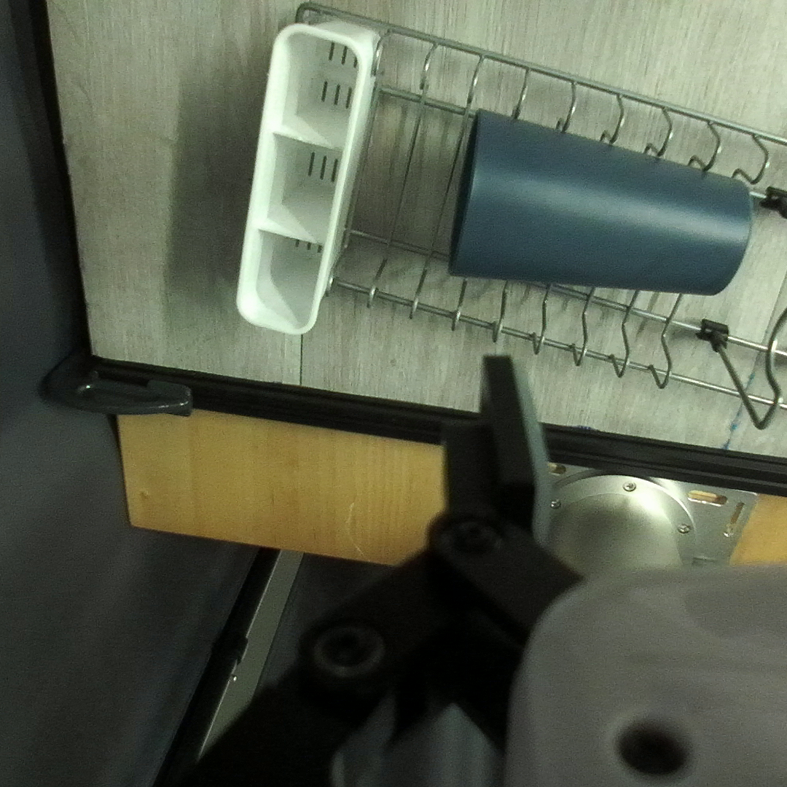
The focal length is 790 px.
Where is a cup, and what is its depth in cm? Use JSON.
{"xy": [608, 204], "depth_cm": 39.8}
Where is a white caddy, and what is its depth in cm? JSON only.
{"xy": [357, 132], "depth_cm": 39.6}
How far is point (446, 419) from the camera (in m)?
0.560
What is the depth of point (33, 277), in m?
0.517
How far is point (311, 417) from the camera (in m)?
0.571
